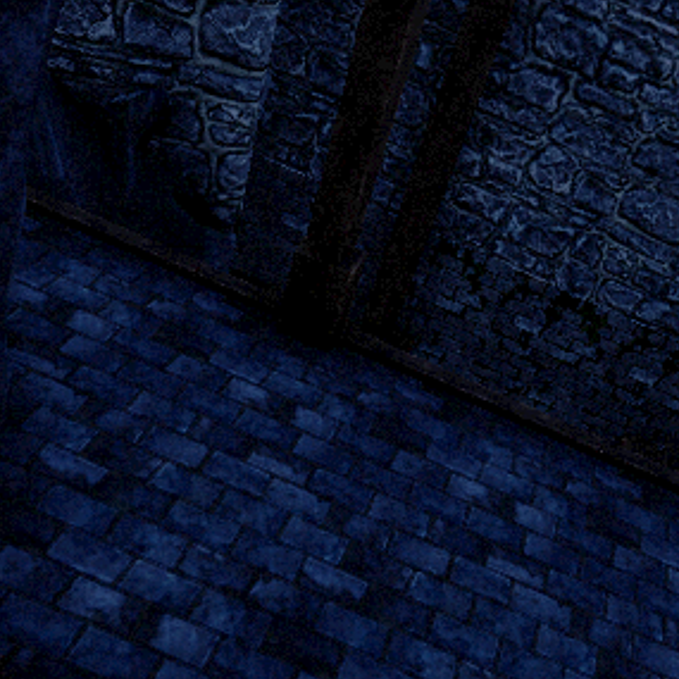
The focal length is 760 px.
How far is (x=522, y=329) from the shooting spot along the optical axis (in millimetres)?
8828

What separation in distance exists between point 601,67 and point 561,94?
461mm

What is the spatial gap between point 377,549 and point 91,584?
4.65 feet

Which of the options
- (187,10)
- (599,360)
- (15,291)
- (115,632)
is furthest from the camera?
(599,360)

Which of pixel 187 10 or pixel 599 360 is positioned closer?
pixel 187 10

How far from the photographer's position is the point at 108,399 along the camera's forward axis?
4.71 metres

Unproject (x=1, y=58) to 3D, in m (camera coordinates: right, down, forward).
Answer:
(-1.31, -1.14, 3.32)

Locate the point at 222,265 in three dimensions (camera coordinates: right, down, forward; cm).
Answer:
(-106, -74, 774)

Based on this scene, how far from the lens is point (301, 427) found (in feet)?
15.9

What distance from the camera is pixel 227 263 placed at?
25.5 ft

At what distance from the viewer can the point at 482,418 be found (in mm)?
5199

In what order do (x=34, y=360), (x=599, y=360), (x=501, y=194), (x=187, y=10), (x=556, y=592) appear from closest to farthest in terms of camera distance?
(x=556, y=592) < (x=34, y=360) < (x=187, y=10) < (x=501, y=194) < (x=599, y=360)

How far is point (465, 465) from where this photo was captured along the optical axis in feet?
16.0

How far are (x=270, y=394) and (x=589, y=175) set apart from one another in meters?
4.32

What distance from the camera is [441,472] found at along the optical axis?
4788 mm

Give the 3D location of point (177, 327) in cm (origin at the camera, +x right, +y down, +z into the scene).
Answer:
(-99, -9, 523)

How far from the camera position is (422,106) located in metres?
7.68

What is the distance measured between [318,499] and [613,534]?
6.22ft

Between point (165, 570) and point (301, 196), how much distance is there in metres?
5.65

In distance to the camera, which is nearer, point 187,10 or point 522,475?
point 522,475

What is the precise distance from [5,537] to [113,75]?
13.5 ft

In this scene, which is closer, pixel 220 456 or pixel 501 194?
pixel 220 456

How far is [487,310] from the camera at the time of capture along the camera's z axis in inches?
349
